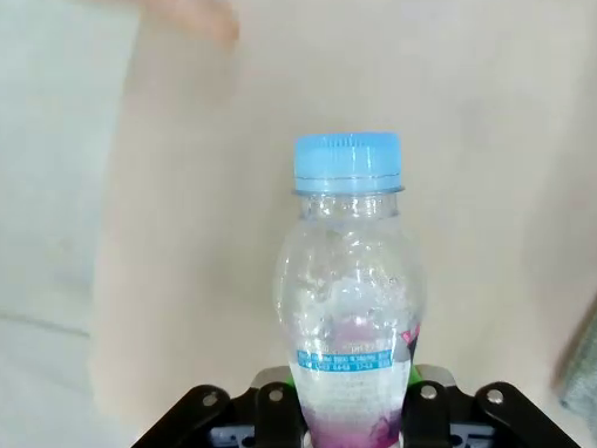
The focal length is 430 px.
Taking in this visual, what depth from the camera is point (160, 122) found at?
190 mm

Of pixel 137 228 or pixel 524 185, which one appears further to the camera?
pixel 137 228

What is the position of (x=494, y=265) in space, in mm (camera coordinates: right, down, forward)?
(99, 21, 200)

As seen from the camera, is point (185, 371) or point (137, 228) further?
point (185, 371)

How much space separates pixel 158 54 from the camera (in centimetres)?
17.9

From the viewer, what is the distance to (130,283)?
0.716 ft

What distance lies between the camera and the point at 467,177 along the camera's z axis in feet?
0.614

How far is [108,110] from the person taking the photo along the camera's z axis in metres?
0.195

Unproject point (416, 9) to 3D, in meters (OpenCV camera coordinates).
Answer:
(0.050, -0.094, 0.166)

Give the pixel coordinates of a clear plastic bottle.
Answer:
[352, 321]

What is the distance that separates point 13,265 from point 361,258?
0.237 metres

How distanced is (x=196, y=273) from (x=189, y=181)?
0.157 feet

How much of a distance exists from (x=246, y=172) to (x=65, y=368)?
0.191m

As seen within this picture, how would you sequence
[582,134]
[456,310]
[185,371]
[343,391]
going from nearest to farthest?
1. [343,391]
2. [582,134]
3. [456,310]
4. [185,371]

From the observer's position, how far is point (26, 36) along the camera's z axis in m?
0.188

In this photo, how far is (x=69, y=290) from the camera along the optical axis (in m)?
0.228

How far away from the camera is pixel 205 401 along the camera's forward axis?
4.22 inches

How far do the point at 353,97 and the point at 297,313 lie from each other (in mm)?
111
